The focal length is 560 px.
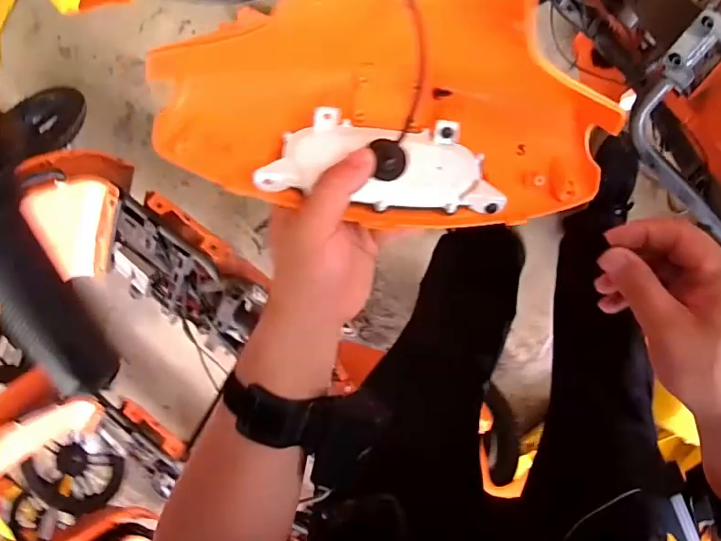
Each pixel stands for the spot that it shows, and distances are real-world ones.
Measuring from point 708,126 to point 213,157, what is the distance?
2.193ft

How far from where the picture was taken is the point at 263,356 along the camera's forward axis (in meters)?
0.342

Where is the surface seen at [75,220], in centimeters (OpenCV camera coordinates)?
(-54.7, -8.0, 98.2)

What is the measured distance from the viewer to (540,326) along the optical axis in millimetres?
1239

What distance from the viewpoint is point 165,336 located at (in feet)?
4.796

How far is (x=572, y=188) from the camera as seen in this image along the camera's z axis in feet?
1.205

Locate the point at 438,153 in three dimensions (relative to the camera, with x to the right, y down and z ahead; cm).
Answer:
(5.1, -7.6, 36.0)

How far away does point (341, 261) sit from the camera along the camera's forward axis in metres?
0.338

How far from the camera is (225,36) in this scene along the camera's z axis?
1.124ft

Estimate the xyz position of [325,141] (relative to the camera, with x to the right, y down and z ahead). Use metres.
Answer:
(-0.022, -0.082, 0.353)

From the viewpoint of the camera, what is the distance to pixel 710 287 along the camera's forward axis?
26.9cm

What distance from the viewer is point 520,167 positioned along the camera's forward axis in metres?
0.377

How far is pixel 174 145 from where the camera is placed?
0.351m
